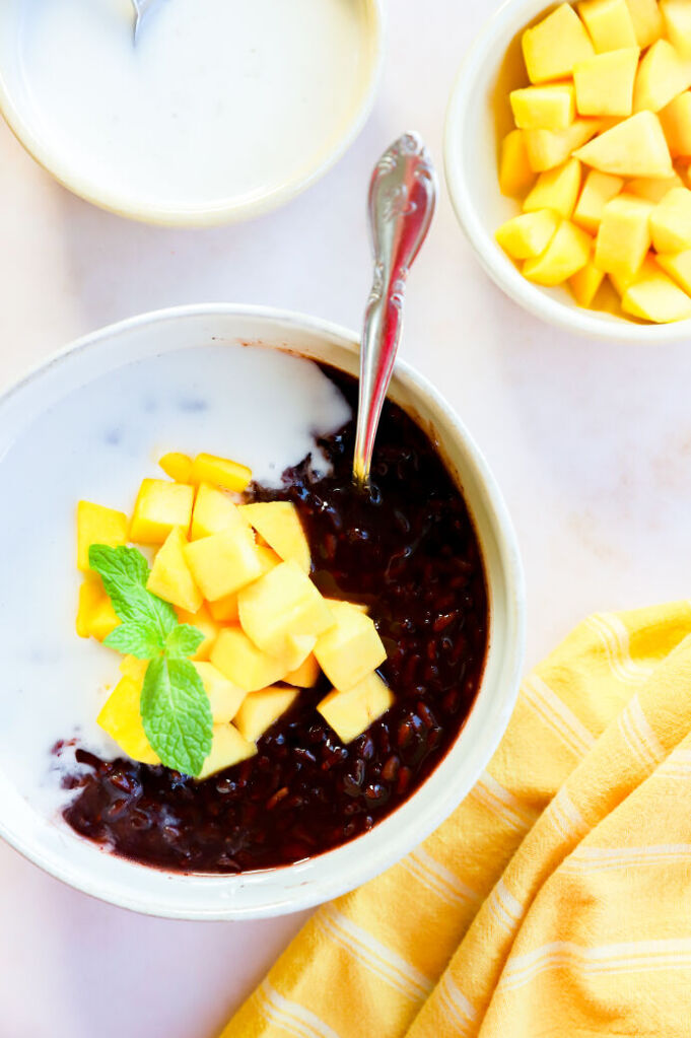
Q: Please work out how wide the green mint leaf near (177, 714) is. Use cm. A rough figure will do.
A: 2 cm
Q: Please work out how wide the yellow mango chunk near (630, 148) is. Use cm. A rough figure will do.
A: 2 cm
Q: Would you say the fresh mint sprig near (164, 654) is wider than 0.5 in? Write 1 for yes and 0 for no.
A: 1
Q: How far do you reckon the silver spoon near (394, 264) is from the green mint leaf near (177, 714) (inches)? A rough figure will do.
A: 6 in
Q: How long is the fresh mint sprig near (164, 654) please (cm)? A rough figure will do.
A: 7 cm
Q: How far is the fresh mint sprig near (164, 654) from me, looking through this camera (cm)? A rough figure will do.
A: 45 cm
